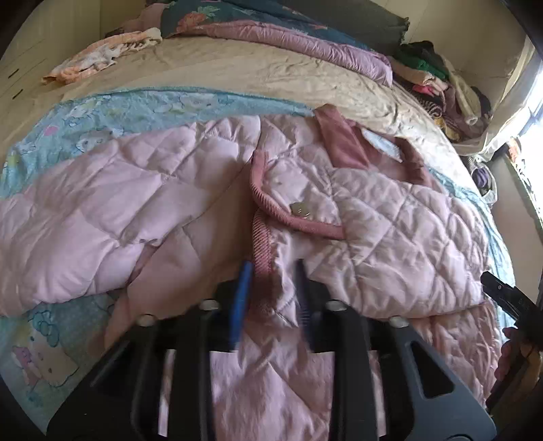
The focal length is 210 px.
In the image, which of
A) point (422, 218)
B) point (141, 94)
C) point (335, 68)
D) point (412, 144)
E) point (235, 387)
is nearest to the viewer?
point (235, 387)

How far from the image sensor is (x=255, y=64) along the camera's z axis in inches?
19.15

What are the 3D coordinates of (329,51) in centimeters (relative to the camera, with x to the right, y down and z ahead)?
(26.8, -76.4, 72.0)

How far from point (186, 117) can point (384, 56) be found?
1.191m

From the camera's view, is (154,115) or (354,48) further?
(354,48)

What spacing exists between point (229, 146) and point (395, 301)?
0.686 feet

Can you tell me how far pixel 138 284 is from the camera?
0.117m

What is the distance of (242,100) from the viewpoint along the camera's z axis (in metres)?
0.314

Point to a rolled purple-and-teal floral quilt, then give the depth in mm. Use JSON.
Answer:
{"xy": [288, 37], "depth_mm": 675}

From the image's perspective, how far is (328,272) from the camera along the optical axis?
5.35 inches

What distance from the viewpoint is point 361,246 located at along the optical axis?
15.2cm

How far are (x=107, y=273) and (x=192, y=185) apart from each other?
10.0 centimetres

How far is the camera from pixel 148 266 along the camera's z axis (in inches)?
4.94

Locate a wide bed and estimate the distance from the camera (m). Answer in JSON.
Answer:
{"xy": [258, 73], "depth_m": 0.438}

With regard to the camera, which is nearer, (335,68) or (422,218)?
(422,218)

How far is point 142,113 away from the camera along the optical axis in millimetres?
255

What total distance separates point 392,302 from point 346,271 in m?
0.046

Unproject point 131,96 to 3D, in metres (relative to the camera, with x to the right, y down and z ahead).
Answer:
(-0.261, -0.223, 0.278)

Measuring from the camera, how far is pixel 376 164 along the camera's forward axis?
0.277 metres
